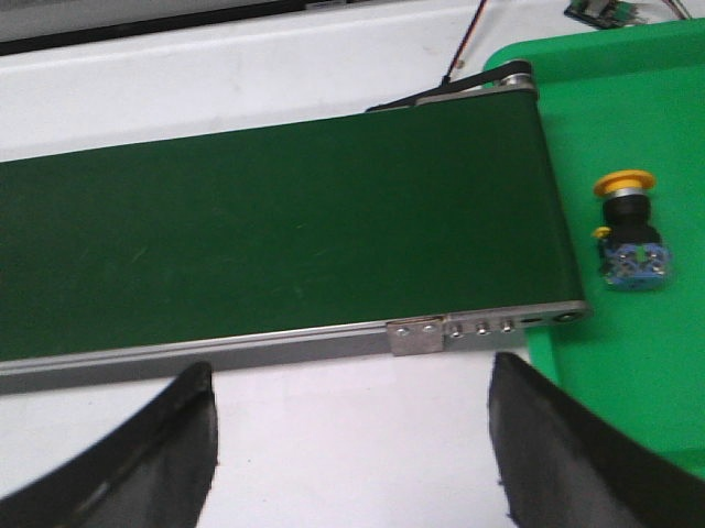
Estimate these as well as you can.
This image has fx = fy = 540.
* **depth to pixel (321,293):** 0.319 meters
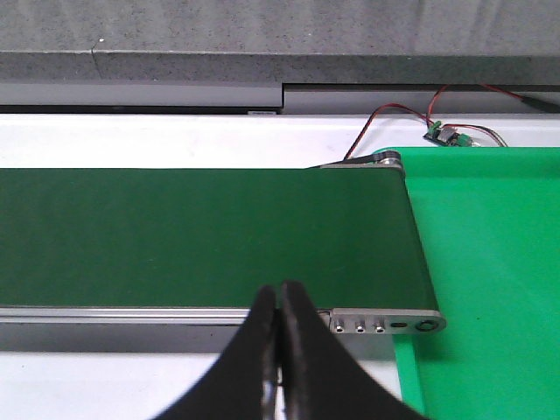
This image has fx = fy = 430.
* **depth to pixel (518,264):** 0.403 meters
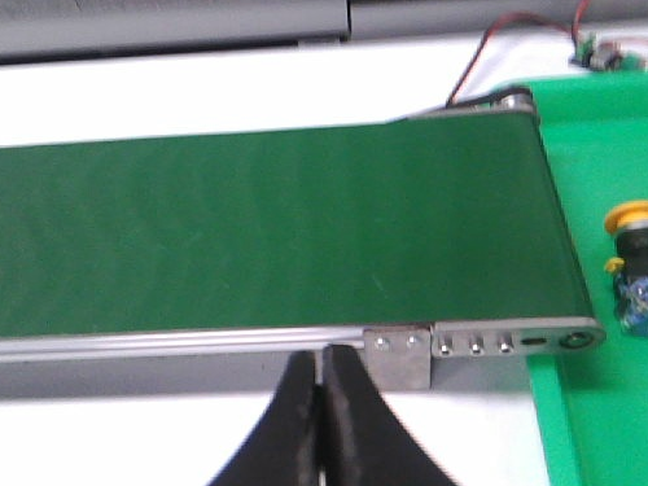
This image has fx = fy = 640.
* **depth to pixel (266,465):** 0.077 meters
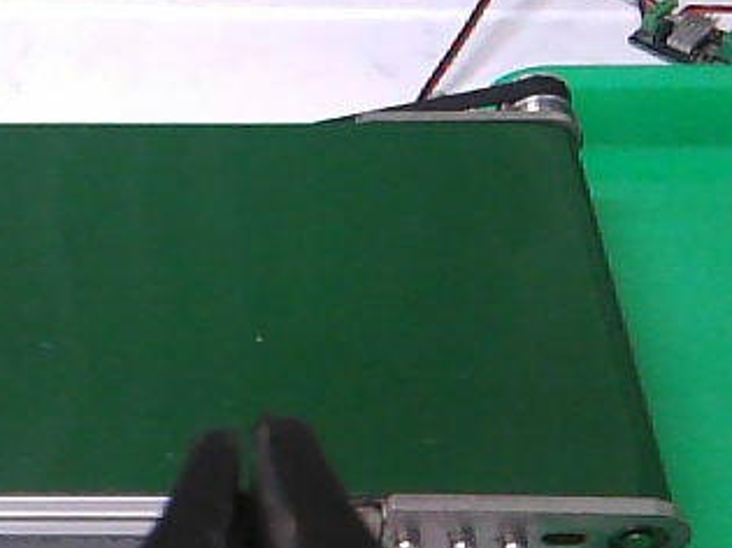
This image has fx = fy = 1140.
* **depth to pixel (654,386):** 0.421 meters
